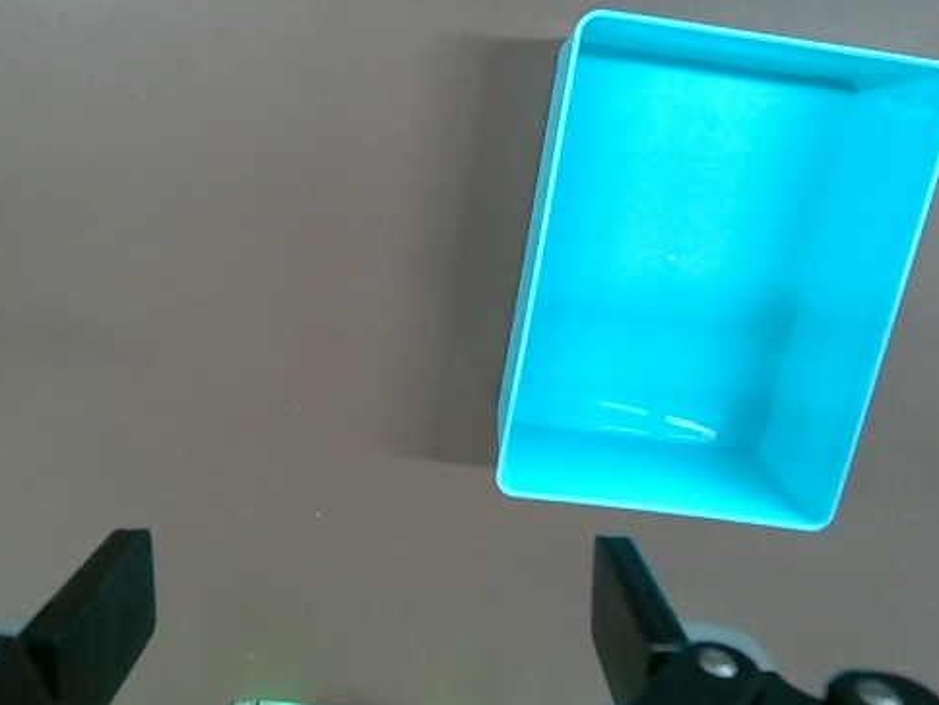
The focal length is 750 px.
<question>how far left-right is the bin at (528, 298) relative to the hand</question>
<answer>right by 3.1 inches</answer>
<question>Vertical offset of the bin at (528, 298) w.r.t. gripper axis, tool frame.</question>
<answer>up by 0.3 inches</answer>
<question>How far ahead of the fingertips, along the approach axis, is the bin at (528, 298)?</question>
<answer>approx. 13.3 inches</answer>
